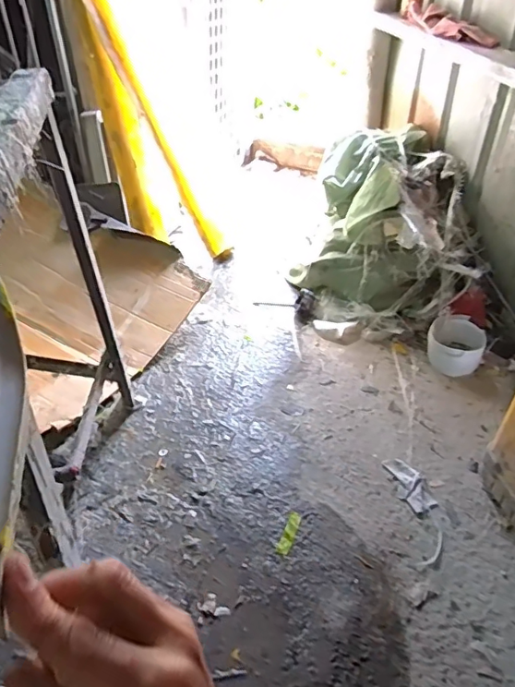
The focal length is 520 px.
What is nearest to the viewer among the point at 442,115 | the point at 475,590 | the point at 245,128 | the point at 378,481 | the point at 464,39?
the point at 475,590

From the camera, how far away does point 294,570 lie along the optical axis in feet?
3.387

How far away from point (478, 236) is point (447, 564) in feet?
3.367

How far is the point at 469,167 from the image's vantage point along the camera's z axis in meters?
1.638

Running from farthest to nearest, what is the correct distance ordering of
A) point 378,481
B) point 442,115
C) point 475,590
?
1. point 442,115
2. point 378,481
3. point 475,590

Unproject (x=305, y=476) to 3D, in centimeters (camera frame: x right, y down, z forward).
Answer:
(11.4, 31.0, 120.8)

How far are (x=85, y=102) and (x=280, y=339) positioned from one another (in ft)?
3.377

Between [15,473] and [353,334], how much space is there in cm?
140.4

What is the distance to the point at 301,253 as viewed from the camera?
2.087 meters

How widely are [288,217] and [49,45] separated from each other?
1116mm

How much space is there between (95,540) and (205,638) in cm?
31.2

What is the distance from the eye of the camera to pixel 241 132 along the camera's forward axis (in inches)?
101.83

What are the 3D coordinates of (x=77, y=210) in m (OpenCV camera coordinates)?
(-0.331, -0.245, 0.947)

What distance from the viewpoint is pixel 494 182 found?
154.0cm

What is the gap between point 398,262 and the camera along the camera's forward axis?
1.525 m

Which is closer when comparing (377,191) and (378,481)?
(378,481)

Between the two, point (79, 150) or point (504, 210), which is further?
point (79, 150)

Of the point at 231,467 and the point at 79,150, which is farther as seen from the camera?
the point at 79,150

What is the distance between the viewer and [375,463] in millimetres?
1234

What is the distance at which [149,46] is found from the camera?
6.076ft

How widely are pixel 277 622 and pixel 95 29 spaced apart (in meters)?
1.740

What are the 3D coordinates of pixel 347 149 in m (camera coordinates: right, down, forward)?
(0.307, -0.664, 1.762)

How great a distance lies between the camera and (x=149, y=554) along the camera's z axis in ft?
3.468
